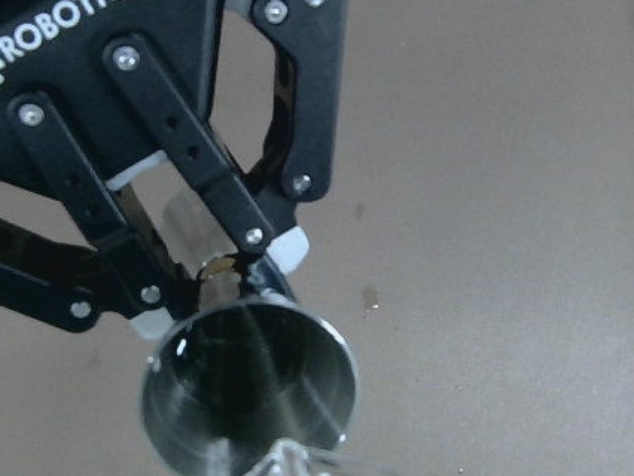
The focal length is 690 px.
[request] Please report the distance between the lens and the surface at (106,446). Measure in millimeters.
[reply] It's about 368 millimeters away.
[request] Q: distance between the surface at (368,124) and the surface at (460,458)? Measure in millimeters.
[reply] I get 207 millimeters.
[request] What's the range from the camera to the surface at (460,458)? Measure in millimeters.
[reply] About 424 millimeters from the camera.
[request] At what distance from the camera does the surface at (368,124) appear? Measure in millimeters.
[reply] About 399 millimeters.
